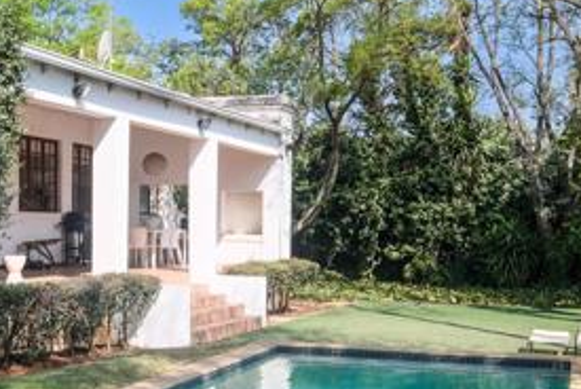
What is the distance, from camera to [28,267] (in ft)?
57.5

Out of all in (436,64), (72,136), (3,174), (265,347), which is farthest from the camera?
(436,64)

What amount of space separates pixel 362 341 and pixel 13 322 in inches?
258

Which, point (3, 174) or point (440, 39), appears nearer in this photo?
point (3, 174)

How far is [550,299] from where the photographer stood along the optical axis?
23.4m

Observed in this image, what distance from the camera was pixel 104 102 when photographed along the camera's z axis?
46.5 feet

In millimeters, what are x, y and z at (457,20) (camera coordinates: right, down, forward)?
(4279, -4536, 24349)

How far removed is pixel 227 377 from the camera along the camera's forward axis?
12.7 meters

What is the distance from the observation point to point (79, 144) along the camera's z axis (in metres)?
20.4

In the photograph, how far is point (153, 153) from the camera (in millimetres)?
22569

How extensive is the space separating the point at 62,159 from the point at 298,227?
345 inches

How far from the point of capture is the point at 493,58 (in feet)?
83.6

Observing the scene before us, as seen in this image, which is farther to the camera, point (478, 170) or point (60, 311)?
point (478, 170)

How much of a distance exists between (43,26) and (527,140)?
92.0 ft

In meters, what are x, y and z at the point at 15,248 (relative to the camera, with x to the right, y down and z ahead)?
(-5.58, 1.08, 17.25)

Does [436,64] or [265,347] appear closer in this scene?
[265,347]

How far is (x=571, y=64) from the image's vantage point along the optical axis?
27873 mm

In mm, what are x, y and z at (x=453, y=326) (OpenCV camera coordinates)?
(3235, 2690, 18251)

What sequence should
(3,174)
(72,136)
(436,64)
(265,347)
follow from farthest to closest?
(436,64) → (72,136) → (265,347) → (3,174)

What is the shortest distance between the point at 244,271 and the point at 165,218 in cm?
958

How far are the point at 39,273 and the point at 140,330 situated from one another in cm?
327

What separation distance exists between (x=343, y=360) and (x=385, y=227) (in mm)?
11406

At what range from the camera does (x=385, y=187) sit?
25.7 meters
